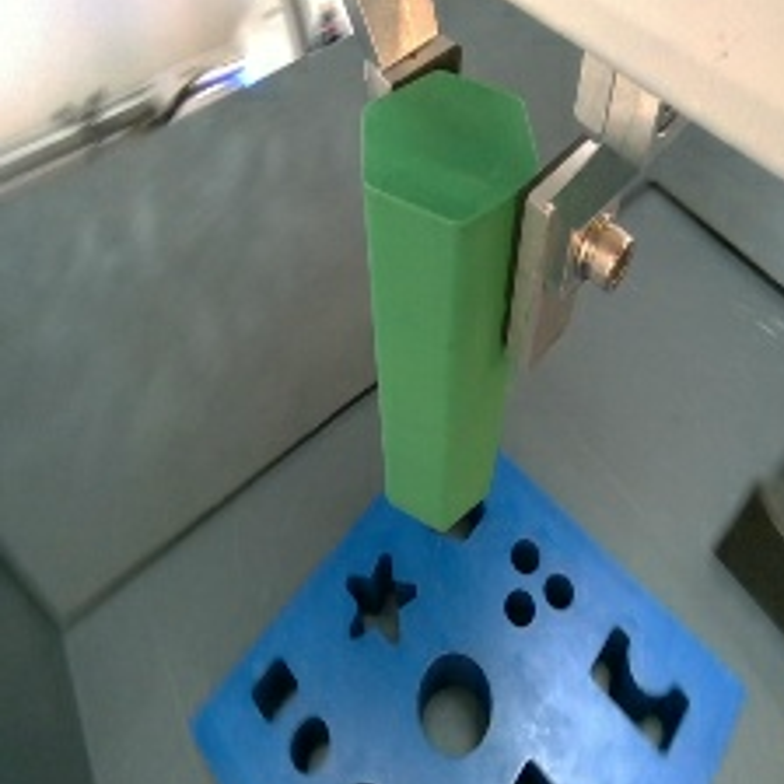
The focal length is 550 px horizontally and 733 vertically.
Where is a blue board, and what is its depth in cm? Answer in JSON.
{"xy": [512, 677], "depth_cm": 32.0}
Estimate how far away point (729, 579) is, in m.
0.40
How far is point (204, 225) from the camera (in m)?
0.41
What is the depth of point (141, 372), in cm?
39.7
